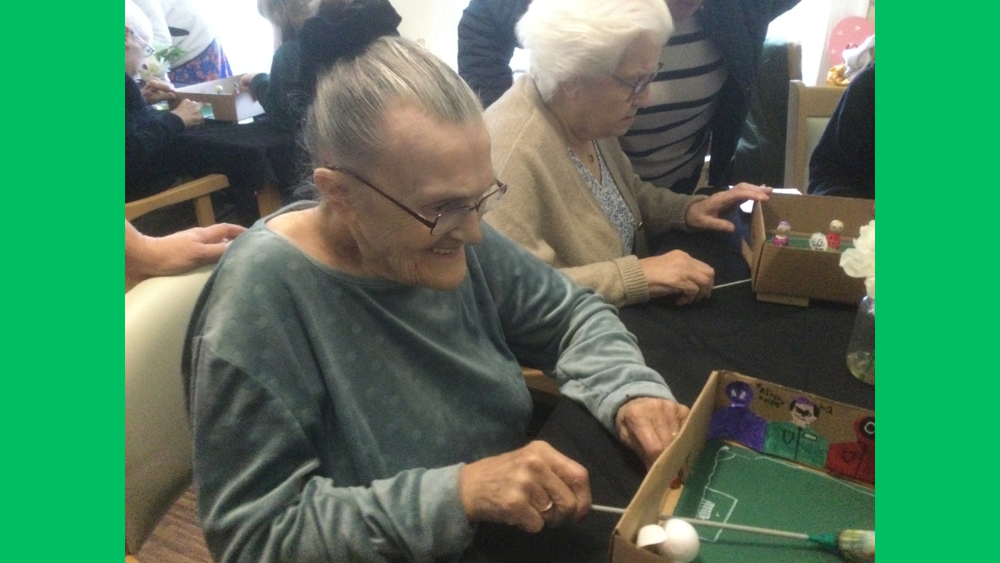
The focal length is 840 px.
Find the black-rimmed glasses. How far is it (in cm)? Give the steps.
Pixel: (440, 218)
Edges: (324, 166), (492, 209)
Apparent size = √((492 − 324)² + (209 − 166)²) = 173 px
True size ≈ 14.5 cm
Distance from the camera = focal length × true size / apparent size = 840 × 14.5 / 173 = 70.4 cm
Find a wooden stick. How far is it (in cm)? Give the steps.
Pixel: (738, 526)
Edges: (660, 516), (810, 538)
Apparent size = √((810 − 660)² + (538 − 516)²) = 152 px
True size ≈ 11.8 cm
Distance from the camera = focal length × true size / apparent size = 840 × 11.8 / 152 = 65.2 cm
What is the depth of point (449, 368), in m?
0.776
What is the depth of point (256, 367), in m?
0.655
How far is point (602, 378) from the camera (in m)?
0.813
